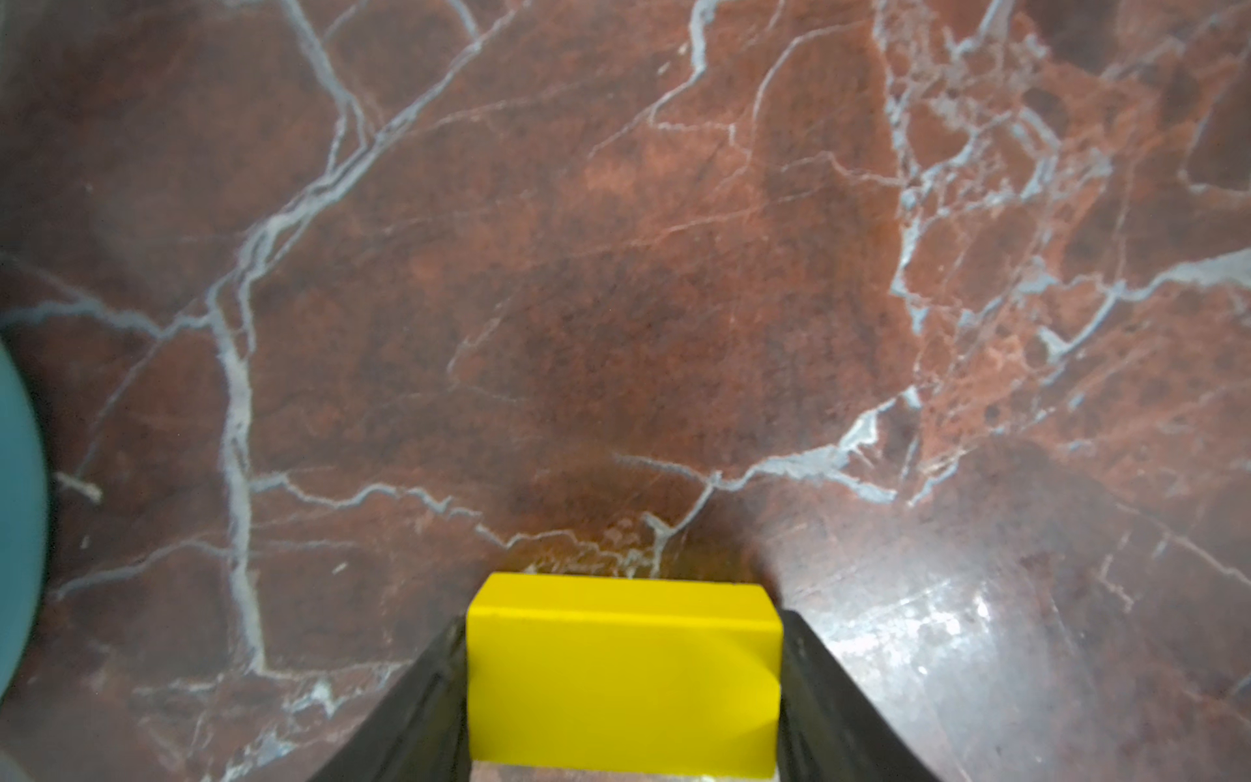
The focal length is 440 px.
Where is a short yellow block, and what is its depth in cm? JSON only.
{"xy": [623, 674], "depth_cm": 8.2}
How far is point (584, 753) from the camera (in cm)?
8.3
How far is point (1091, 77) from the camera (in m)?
0.086
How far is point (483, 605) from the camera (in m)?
0.085
